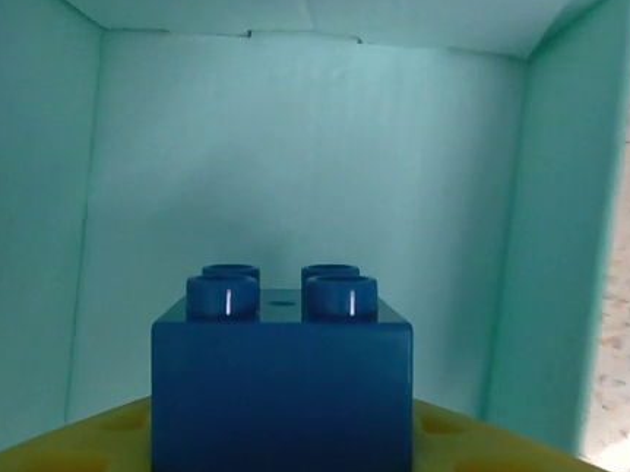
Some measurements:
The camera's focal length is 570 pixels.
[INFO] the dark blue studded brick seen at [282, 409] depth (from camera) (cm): 6.8
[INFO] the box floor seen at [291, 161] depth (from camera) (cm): 13.1
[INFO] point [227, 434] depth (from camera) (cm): 6.8
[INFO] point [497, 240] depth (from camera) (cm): 12.6
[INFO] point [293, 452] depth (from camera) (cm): 6.9
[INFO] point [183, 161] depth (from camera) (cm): 13.4
